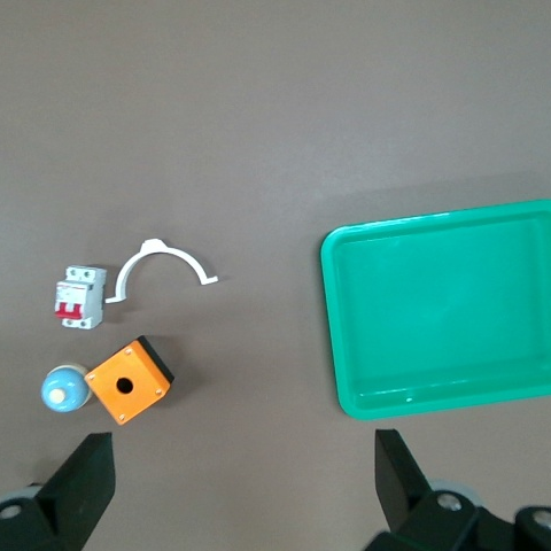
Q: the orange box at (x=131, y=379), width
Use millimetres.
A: I'd estimate 91 mm.
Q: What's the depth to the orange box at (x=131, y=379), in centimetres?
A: Depth: 55.4 cm.
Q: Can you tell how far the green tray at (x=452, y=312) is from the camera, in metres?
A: Maybe 0.612 m.
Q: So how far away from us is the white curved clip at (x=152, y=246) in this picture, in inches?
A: About 23.1 in.
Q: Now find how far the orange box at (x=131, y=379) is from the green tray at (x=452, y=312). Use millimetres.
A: I'd say 436 mm.
